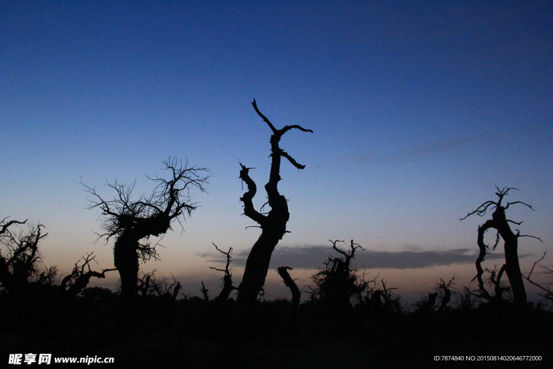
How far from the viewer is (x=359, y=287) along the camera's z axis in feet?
76.7

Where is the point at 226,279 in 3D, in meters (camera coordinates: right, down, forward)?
(-2.61, 4.92, 19.00)

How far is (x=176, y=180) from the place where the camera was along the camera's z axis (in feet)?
56.2

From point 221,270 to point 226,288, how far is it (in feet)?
4.29

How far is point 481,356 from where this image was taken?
11.0 m

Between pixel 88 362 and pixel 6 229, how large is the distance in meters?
13.3

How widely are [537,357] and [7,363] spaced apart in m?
15.4

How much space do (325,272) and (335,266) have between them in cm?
73

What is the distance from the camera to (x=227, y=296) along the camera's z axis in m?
19.4

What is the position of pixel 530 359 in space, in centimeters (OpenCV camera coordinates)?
(710, 488, 1028)

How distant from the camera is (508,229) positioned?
51.0 feet

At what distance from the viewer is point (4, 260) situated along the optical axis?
19.3 m

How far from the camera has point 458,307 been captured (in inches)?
620

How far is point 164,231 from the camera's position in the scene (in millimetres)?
17188

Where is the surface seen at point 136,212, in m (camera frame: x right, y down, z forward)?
(-6.42, 1.27, 16.89)

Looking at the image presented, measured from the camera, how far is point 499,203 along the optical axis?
616 inches
